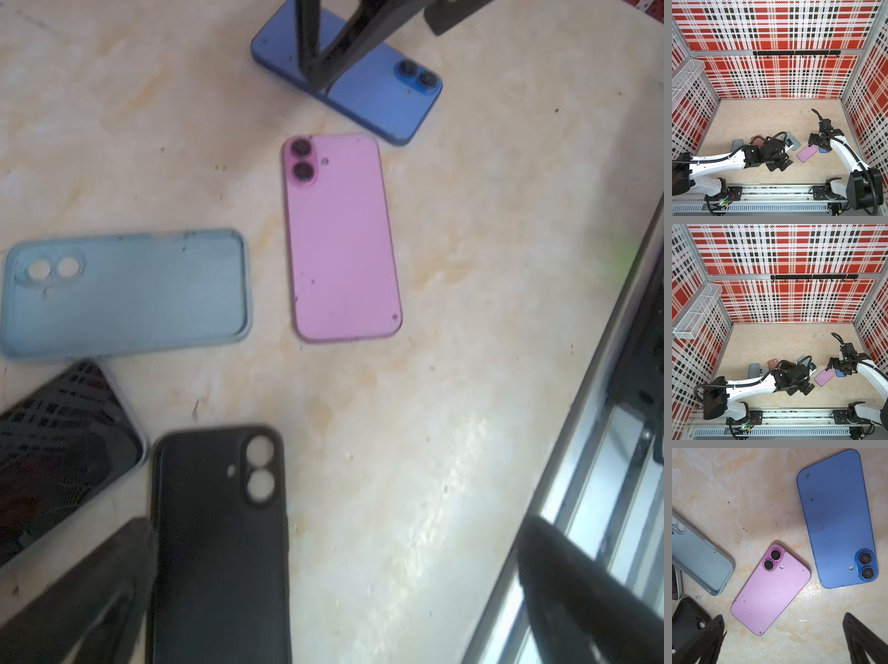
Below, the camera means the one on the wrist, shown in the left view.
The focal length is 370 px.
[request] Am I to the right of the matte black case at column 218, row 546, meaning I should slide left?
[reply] yep
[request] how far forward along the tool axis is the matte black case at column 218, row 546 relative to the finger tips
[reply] ~3 in
